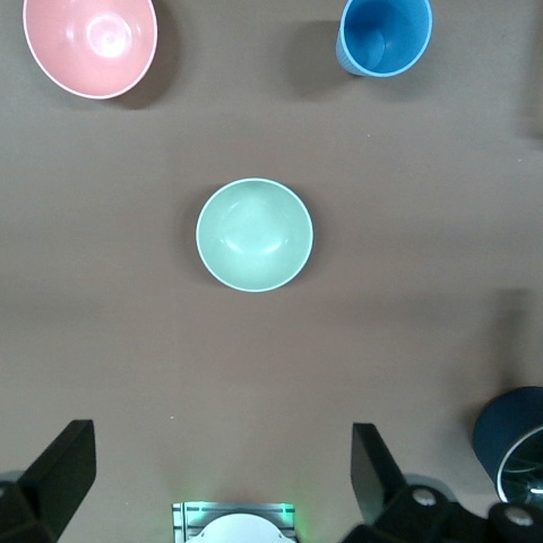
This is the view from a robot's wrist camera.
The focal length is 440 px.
need width of the green bowl at <255, 231>
[centimeters] Just the number.
13.7

How far away from the viewer does the green bowl at <255, 231> sit in centimeters? Just the number.
56.3

